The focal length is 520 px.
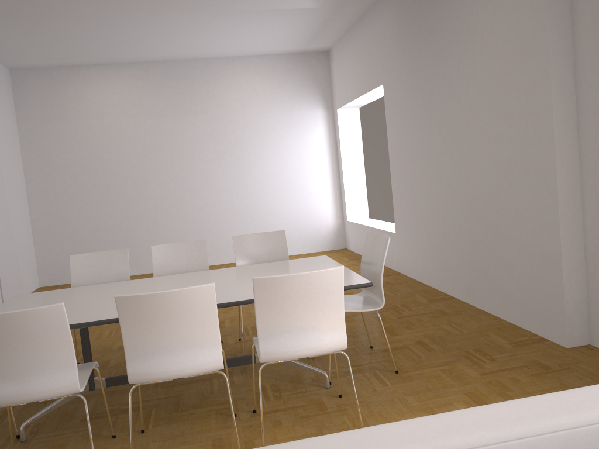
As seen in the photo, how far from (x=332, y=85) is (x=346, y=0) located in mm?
2616

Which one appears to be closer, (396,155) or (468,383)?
(468,383)

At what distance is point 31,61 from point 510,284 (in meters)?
7.38

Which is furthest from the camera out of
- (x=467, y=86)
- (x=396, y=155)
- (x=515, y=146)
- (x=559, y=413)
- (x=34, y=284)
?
(x=34, y=284)

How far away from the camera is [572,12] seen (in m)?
3.52

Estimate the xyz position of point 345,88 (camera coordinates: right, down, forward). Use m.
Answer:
(0.74, -2.00, 8.31)

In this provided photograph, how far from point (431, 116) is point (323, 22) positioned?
274 centimetres

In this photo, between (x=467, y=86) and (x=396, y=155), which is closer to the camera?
(x=467, y=86)

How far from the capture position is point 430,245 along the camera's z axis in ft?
19.0

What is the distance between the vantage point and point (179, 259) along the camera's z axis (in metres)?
4.49

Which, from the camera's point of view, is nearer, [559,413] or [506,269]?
[559,413]

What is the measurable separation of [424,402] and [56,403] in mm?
2268

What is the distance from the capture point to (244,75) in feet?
29.0

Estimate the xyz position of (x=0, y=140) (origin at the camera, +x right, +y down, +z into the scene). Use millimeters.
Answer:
(-4306, -1052, 7463)

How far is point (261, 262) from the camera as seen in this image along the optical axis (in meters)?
4.59

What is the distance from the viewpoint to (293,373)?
371 cm

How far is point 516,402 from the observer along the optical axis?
1171 millimetres

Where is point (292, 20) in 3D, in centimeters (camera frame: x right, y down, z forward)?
(-10, -263, 705)

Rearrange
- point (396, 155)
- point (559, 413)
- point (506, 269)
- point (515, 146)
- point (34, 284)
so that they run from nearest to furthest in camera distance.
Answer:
point (559, 413) < point (515, 146) < point (506, 269) < point (396, 155) < point (34, 284)

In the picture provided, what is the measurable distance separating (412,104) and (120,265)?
3.55 metres

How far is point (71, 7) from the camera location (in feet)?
17.3

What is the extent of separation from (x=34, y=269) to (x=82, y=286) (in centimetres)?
505

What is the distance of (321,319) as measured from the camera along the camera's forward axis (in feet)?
8.90
